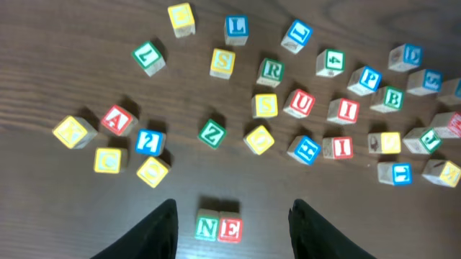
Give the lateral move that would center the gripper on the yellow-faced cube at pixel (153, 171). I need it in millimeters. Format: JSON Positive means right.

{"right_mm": -101}

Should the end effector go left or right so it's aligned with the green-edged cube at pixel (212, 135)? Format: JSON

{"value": "left"}

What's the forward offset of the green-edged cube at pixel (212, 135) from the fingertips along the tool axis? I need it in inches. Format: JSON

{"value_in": 8.1}

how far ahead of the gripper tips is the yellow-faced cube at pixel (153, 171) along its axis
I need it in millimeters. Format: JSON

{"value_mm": 175}

